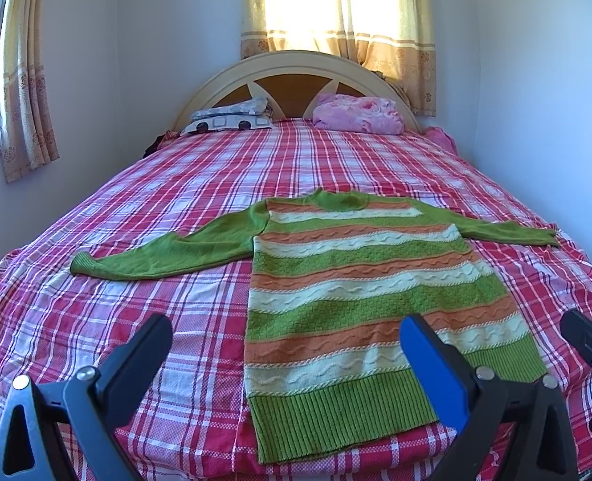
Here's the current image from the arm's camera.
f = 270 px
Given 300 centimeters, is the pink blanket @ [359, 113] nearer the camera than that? Yes.
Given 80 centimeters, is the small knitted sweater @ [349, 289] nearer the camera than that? Yes.
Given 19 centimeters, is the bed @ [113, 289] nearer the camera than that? No.
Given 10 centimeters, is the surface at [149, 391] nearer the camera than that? No.
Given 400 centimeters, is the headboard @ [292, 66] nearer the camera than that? Yes.
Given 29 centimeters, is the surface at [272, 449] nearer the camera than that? Yes.
